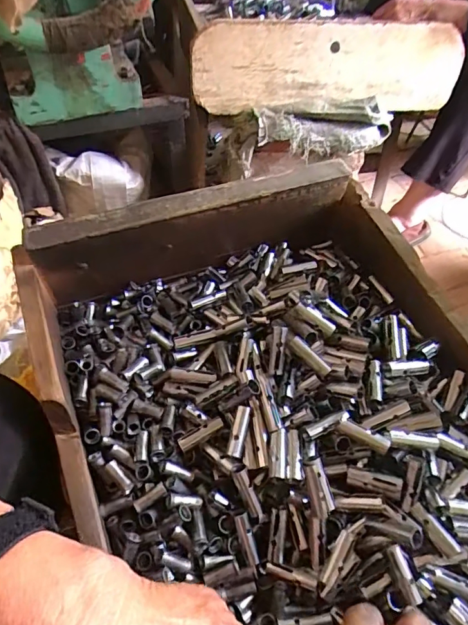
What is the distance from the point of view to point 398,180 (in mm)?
1540

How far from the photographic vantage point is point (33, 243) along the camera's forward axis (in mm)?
358

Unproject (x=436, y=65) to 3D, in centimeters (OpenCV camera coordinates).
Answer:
(41.3, -50.2, 91.4)

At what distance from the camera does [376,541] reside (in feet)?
1.02

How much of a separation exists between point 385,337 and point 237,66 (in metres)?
0.71

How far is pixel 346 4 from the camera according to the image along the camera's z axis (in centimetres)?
148.2

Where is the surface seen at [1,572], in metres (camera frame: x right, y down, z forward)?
(-0.113, 0.127, 0.212)

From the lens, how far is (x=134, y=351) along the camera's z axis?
0.38m

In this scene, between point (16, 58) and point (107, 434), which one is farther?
point (16, 58)

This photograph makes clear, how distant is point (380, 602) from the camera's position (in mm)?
290

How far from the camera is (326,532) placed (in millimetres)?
310

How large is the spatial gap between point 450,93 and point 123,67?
27.04 inches

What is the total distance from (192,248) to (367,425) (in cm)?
22.9

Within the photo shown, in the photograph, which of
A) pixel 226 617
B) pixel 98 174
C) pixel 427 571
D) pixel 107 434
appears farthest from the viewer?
pixel 98 174

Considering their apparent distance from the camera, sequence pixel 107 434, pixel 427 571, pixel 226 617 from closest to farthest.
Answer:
pixel 226 617 < pixel 427 571 < pixel 107 434

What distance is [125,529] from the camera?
312mm

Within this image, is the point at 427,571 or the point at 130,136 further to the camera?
the point at 130,136

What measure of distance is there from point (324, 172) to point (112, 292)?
23.7cm

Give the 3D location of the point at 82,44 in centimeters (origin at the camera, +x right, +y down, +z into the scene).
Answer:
(-25.6, -44.9, 74.7)

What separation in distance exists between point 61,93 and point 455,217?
3.752ft

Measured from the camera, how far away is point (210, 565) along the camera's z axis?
0.30 m

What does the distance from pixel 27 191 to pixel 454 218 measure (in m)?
1.18

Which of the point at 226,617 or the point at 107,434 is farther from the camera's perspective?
the point at 107,434
